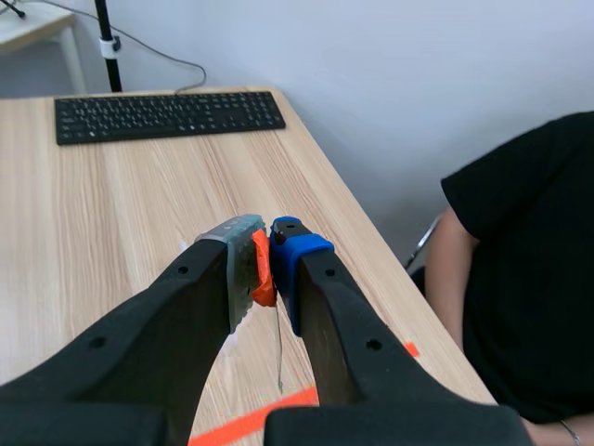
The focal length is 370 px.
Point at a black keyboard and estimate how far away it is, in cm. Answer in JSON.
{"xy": [114, 118], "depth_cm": 65.2}
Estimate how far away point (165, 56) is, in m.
0.871
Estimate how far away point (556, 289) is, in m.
0.558
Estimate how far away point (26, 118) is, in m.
0.626
